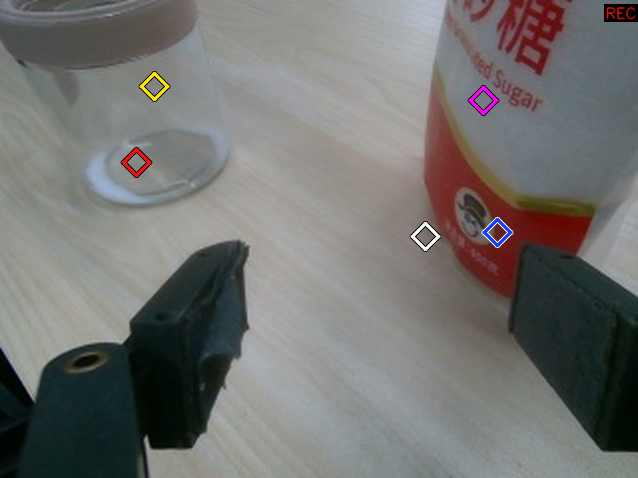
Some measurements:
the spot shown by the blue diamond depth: 5.9 inches
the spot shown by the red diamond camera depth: 8.3 inches
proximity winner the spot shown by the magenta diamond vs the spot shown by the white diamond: the spot shown by the magenta diamond
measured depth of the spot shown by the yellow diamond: 7.3 inches
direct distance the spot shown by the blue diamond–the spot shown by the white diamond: 2.3 inches
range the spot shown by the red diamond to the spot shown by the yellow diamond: 1.6 inches
